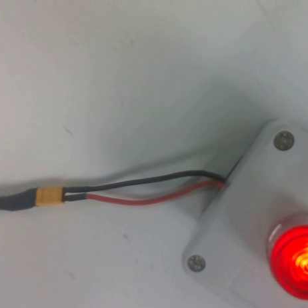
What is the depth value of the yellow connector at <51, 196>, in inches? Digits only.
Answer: 9.2
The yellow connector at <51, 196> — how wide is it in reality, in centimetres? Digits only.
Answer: 1.0
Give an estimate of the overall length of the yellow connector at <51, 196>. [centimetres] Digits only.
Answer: 1.5
